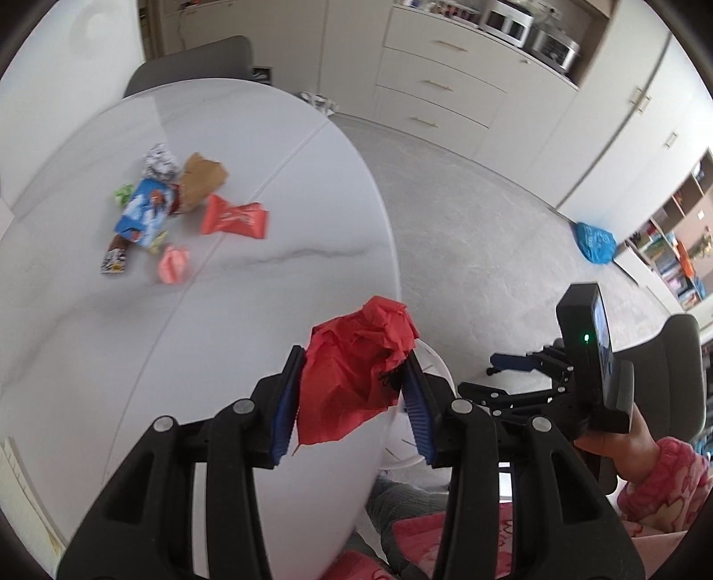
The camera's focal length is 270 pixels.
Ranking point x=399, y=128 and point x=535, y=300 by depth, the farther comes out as point x=399, y=128.
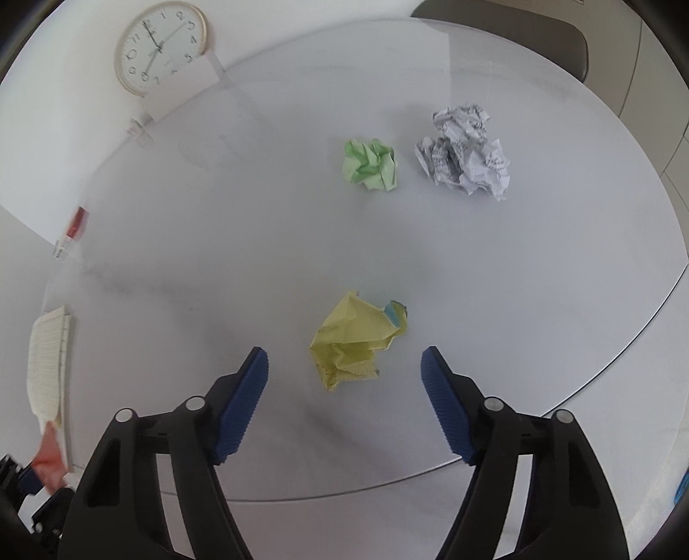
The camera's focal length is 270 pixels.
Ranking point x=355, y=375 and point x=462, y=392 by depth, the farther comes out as point x=355, y=375.
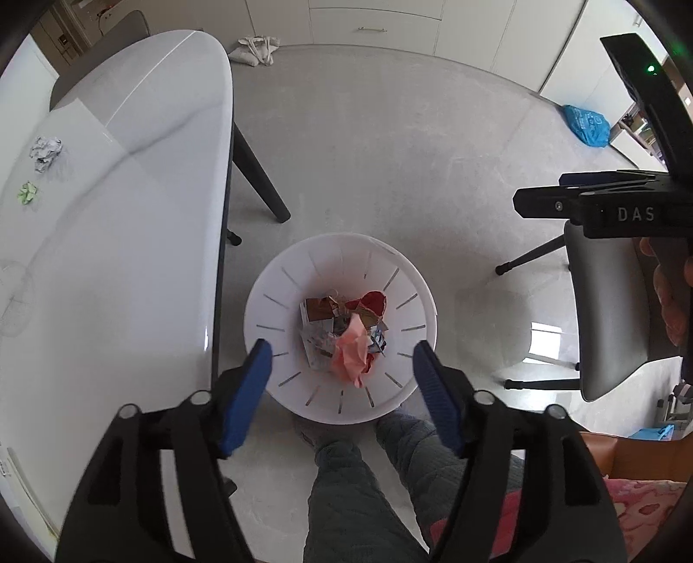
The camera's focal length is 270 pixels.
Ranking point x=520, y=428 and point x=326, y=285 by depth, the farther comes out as point x=326, y=285.
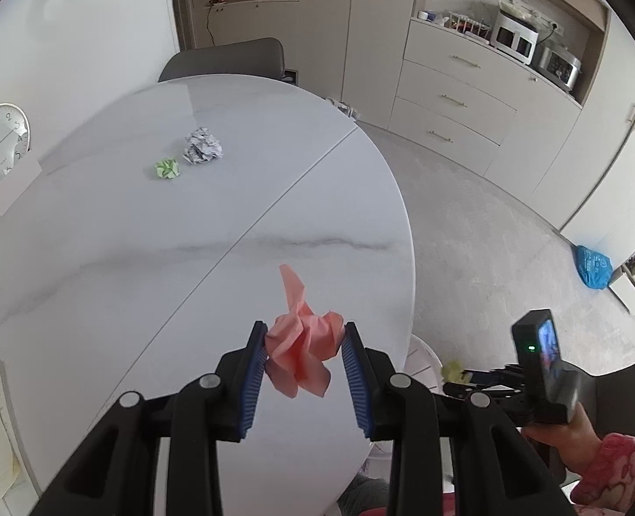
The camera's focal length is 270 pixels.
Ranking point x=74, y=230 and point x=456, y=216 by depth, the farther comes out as point x=456, y=216.
